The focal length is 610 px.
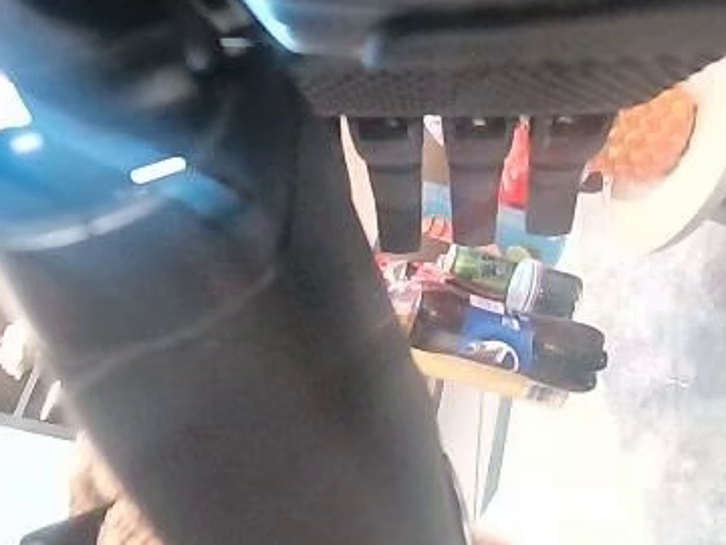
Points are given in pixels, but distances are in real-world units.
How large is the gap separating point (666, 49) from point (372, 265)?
4.1cm

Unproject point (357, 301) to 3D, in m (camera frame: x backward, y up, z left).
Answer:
(-0.073, -0.004, 0.000)

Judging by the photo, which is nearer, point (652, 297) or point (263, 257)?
point (263, 257)

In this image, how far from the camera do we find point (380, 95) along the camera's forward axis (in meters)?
0.08

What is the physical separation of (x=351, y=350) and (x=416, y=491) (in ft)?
0.09

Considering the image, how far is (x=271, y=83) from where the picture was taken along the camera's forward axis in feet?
0.20

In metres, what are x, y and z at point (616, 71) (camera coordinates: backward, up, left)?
(-0.065, 0.022, -0.028)

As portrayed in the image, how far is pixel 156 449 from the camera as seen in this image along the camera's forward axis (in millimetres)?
70

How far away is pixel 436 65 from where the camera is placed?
0.06 metres

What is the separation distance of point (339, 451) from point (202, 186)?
1.38 inches

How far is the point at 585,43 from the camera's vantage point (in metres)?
0.06

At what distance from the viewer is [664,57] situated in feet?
0.20

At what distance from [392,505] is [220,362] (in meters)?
0.03

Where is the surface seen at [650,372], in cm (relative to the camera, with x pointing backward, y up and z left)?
(-48.4, -8.3, -23.9)

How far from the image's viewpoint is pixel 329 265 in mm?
68

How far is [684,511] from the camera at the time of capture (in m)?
0.40

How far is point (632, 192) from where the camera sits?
1.652ft

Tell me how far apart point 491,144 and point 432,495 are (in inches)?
2.48

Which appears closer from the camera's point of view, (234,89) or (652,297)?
(234,89)

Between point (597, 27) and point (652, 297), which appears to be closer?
point (597, 27)
